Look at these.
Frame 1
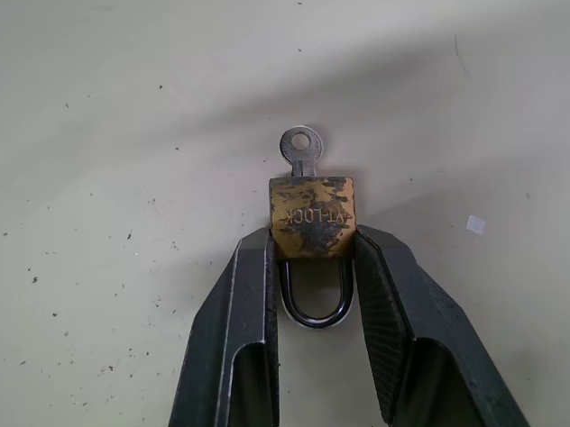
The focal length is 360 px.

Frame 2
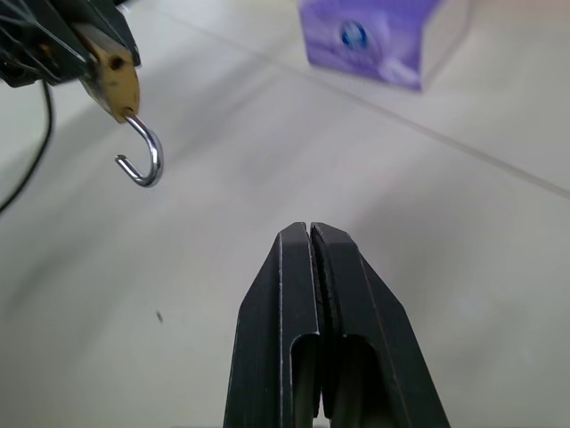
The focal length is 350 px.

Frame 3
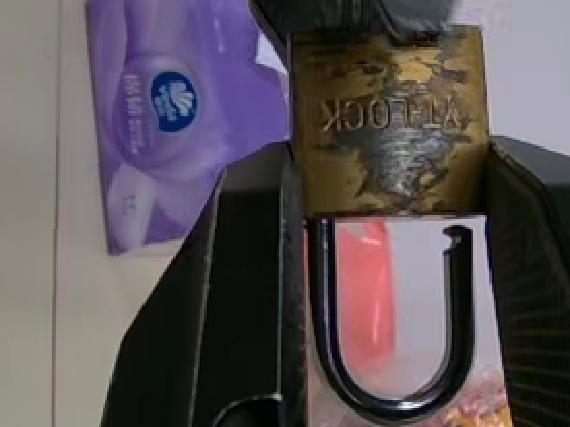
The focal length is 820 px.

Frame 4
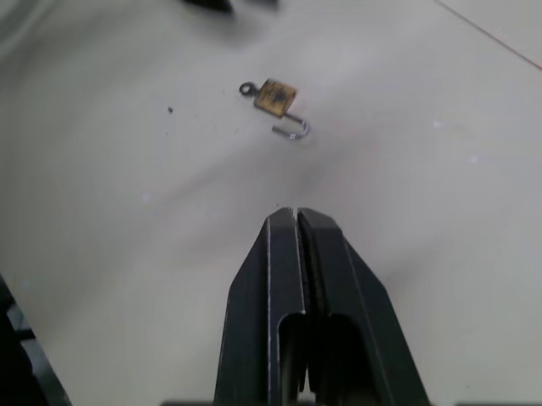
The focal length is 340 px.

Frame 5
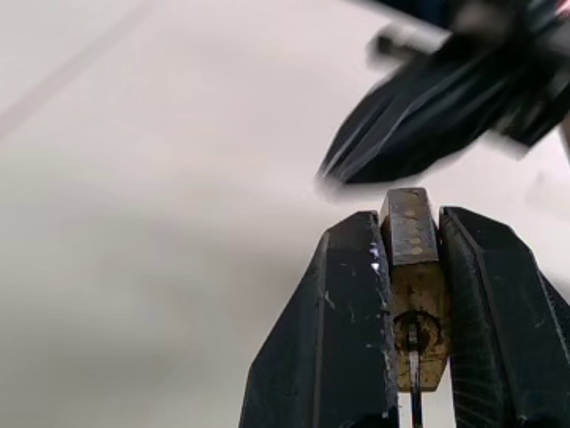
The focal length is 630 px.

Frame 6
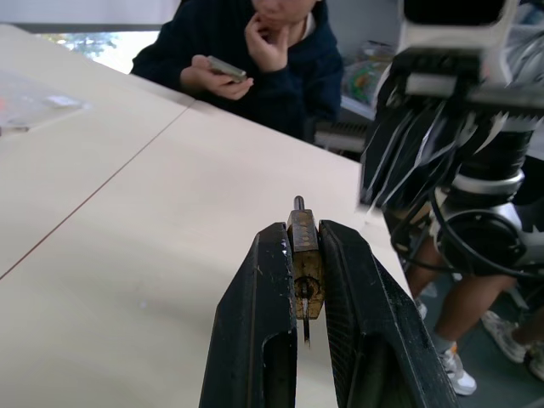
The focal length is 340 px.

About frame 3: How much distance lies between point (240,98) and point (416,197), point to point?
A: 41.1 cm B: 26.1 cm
B
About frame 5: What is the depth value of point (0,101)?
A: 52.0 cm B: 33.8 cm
B
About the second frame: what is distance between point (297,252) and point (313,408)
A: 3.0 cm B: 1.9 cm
A
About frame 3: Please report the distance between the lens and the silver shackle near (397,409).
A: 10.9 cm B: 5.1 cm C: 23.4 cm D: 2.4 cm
A
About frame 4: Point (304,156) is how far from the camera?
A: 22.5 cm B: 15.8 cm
A
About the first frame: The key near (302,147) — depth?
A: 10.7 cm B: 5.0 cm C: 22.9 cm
A
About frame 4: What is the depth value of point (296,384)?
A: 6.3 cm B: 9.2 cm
A
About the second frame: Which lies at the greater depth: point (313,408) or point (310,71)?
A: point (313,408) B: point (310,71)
B
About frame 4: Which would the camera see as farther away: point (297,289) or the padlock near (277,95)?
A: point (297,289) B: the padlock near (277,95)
B
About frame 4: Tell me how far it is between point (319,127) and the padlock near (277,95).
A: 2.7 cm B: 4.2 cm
B
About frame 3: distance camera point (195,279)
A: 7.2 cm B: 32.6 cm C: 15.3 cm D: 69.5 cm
A
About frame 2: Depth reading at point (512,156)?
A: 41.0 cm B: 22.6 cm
B
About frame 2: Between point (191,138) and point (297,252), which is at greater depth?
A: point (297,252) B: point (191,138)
B
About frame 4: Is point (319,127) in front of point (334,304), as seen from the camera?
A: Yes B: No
B
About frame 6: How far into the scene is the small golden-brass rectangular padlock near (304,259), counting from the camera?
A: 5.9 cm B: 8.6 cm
B
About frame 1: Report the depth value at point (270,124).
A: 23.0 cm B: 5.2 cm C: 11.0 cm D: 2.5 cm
C
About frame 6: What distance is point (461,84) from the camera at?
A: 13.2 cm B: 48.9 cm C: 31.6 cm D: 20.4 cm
A
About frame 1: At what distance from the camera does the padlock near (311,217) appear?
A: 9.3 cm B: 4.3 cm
A
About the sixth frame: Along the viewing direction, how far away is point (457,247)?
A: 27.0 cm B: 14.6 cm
A
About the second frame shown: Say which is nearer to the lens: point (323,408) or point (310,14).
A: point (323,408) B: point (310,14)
A
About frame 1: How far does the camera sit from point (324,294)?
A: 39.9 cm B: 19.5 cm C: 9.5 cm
C
